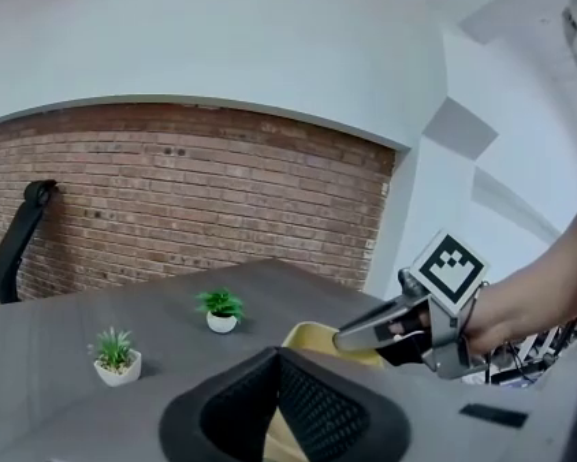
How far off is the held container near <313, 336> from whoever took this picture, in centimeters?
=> 24.8 cm
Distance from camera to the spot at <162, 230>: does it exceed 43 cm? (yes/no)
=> yes
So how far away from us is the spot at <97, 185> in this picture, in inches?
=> 32.5 in
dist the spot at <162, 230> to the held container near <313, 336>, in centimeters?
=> 96.0 cm
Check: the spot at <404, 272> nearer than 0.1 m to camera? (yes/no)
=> no
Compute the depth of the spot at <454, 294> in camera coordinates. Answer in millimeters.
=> 165 mm
